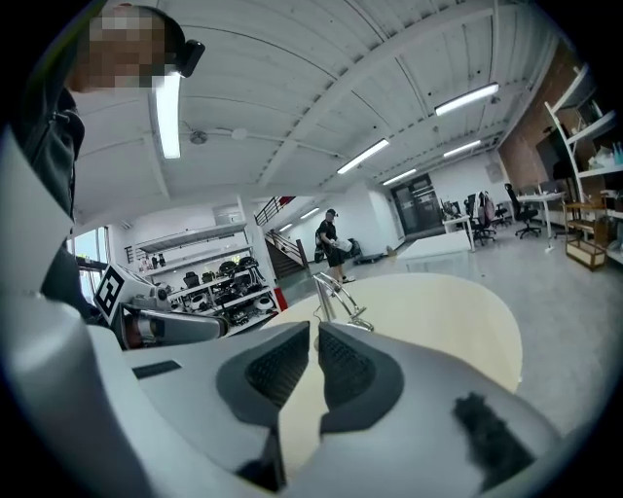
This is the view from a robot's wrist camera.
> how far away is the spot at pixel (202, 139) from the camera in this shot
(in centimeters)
112.4 cm
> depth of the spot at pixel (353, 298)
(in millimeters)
778 mm
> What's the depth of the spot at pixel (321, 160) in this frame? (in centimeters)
304.8 cm
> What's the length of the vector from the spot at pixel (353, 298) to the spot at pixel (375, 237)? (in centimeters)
445.4 cm
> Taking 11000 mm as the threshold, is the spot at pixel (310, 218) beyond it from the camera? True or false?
false
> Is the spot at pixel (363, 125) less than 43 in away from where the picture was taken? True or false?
false
